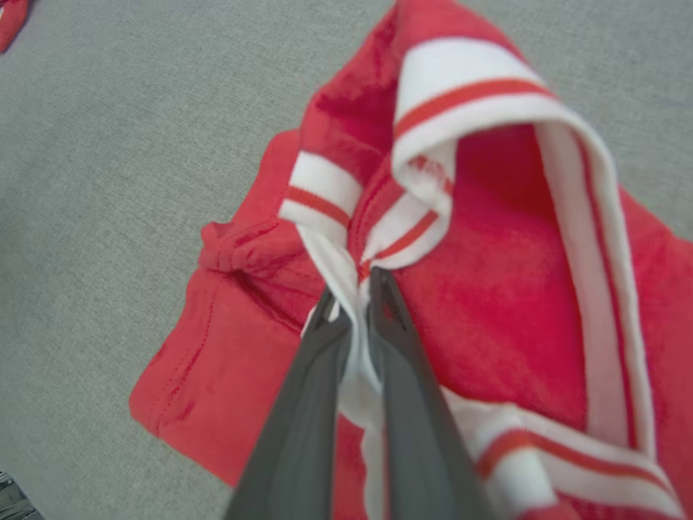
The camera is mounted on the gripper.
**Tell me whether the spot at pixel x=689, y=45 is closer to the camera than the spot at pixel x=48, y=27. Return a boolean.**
true

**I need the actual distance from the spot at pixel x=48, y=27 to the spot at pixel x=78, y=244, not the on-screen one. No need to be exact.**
9 inches

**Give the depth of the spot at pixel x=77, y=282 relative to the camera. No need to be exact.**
8 inches

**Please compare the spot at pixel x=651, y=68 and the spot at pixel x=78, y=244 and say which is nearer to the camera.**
the spot at pixel x=651, y=68

